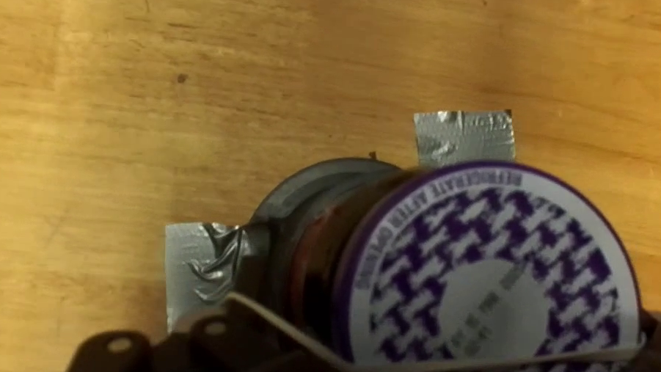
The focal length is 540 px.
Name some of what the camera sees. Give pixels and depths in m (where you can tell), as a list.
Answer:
- band [409,370]
- lid [494,307]: 0.111 m

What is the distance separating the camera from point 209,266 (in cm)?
22.8

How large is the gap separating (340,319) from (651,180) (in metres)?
0.228

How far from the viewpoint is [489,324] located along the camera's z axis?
11.1cm

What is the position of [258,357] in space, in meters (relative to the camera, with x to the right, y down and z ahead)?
(-0.013, 0.032, 0.099)

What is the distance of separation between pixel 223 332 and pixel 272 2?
0.174m

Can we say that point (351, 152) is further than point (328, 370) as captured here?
Yes

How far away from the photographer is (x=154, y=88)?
231 millimetres

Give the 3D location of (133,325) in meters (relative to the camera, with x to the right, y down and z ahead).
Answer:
(-0.084, 0.059, 0.224)

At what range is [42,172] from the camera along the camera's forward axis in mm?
220

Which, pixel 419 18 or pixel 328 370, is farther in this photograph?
pixel 419 18

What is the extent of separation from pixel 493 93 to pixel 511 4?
0.045 metres

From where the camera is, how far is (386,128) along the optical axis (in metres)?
0.249

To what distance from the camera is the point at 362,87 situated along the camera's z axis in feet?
0.815

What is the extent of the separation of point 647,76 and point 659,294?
108mm

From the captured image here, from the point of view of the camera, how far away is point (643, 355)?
0.330 feet

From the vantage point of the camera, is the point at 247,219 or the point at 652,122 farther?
the point at 652,122

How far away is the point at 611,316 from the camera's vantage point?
0.115m
